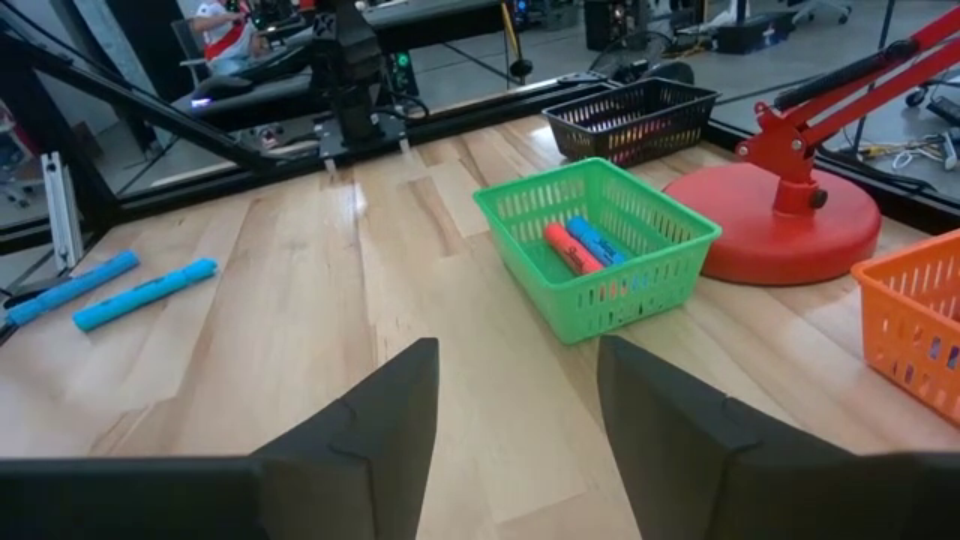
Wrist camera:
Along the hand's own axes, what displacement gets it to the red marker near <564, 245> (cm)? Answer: 5.7 to the right, then 5.4 down, then 26.0 forward
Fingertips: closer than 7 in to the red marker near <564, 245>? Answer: Nope.
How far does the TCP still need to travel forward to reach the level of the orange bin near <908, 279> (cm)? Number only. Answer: 13.2
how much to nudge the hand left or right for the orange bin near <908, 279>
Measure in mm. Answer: 210 to the right
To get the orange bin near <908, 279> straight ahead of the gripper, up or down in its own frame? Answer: down
